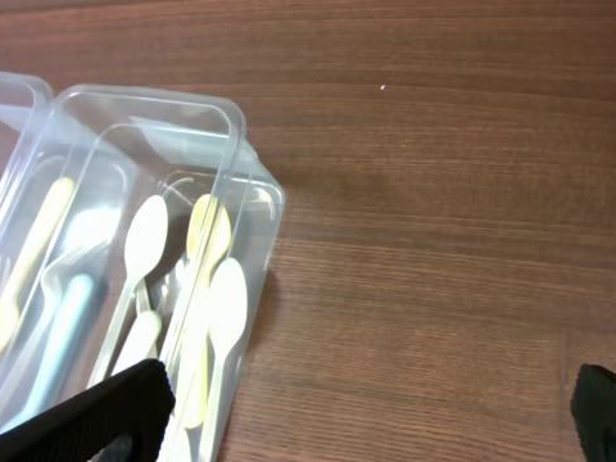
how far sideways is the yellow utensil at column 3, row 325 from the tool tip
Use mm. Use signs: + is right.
-284
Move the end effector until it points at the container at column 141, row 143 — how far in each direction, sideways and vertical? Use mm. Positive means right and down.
-166, -4
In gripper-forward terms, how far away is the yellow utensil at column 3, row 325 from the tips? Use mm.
184
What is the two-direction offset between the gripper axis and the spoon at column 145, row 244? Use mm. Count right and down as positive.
-167, 65
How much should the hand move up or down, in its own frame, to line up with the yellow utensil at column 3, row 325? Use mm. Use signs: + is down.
128
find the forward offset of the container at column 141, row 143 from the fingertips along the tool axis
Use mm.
223
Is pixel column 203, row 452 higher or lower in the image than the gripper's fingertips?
lower
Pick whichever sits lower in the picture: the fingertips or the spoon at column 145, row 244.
the fingertips
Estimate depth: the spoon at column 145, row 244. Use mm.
304
